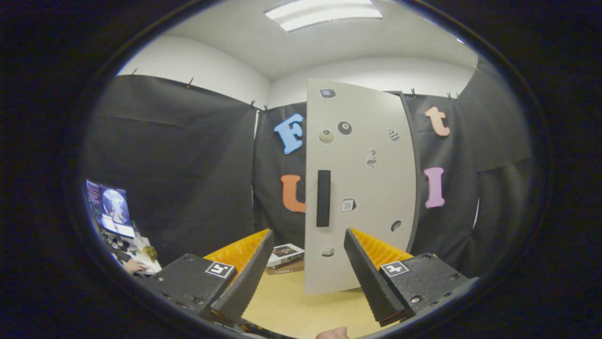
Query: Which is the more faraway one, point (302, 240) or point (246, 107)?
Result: point (246, 107)
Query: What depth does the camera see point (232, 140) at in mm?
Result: 1053
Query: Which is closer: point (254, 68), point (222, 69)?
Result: point (222, 69)
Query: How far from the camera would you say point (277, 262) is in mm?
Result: 611
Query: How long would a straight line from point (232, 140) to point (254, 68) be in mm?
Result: 1618
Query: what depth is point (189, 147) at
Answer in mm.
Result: 775
